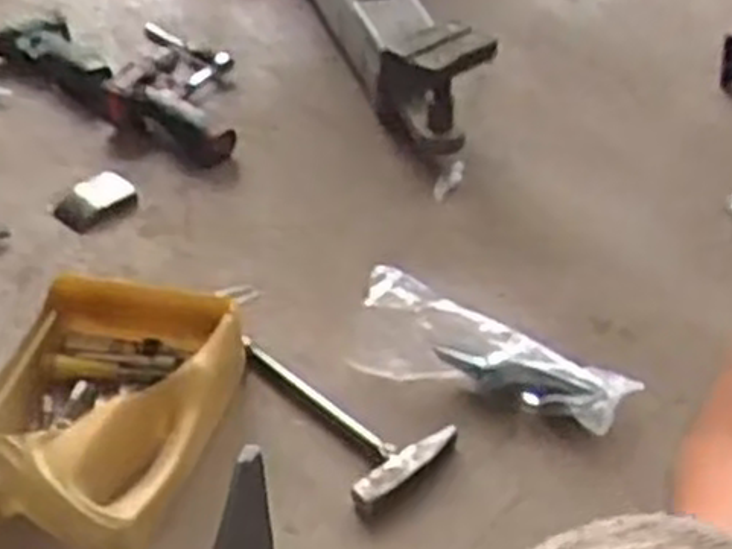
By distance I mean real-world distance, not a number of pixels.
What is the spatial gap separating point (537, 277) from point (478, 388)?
0.22 metres

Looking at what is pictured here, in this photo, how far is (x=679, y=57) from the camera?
175.1cm

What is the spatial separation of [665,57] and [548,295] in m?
0.65

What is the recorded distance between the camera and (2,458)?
950mm

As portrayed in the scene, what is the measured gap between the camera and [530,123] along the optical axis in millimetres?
1624

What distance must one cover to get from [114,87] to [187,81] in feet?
0.33

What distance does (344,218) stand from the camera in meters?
1.38

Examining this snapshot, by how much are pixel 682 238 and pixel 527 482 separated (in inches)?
18.02

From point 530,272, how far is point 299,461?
0.41m

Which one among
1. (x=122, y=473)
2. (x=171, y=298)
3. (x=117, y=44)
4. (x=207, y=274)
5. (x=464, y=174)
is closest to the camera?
(x=122, y=473)

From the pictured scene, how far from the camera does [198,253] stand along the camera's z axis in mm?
1302

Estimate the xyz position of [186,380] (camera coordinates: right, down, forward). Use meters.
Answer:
(-0.164, 0.097, 1.017)

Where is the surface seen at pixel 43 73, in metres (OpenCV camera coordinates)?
(-0.454, -0.283, 1.573)

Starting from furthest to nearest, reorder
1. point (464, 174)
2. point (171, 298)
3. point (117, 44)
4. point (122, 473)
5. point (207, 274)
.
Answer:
point (117, 44) > point (464, 174) > point (207, 274) > point (171, 298) > point (122, 473)

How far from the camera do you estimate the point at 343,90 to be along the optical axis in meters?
1.63

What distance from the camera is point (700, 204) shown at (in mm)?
1423

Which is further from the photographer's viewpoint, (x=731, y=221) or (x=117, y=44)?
(x=117, y=44)

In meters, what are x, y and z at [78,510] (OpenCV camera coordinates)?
(-0.237, 0.195, 0.921)

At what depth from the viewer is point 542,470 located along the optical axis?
3.464 feet

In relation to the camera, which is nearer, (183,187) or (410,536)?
(410,536)

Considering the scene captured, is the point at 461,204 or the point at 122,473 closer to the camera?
the point at 122,473

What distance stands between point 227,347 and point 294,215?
0.37 metres

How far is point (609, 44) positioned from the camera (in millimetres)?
1758
